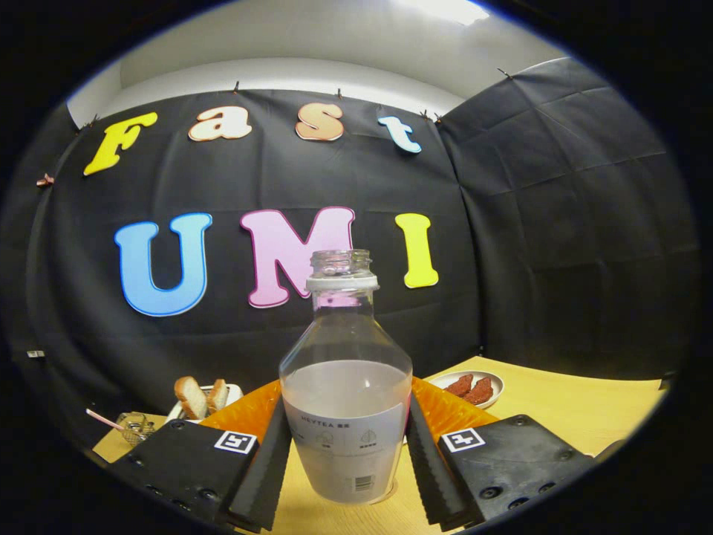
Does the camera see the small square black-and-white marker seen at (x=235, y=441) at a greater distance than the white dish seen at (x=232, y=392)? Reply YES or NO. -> NO
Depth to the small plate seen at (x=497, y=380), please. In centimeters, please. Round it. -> 47 cm from the camera.
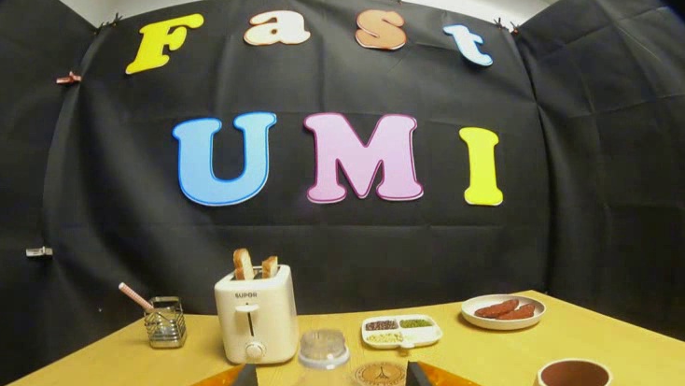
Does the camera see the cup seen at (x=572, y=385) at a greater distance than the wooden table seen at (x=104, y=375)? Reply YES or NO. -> NO
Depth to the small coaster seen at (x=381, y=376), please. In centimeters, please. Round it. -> 38 cm from the camera.
